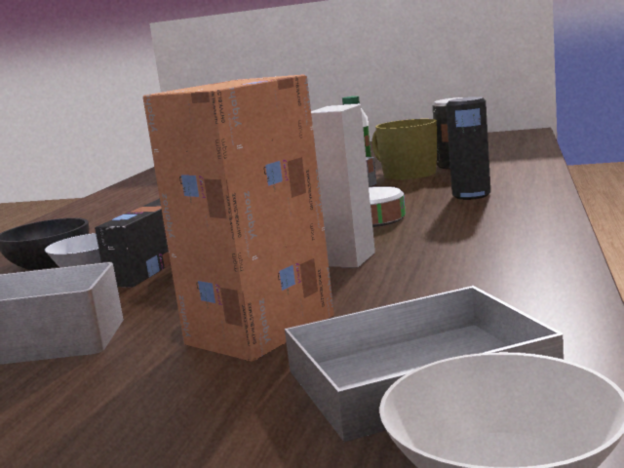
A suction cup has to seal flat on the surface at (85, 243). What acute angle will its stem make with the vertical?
62 deg
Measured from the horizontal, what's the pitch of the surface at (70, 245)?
62 deg
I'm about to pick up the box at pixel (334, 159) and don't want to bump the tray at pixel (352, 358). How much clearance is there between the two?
21 cm
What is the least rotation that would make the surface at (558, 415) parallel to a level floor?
52 deg
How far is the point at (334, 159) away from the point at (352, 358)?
26 cm
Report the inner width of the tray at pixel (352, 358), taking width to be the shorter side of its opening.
11 cm
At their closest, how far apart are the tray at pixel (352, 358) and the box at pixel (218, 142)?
4 cm
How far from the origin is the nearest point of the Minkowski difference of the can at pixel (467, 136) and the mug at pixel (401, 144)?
14 cm
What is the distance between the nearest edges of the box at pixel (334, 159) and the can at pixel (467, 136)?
25 cm
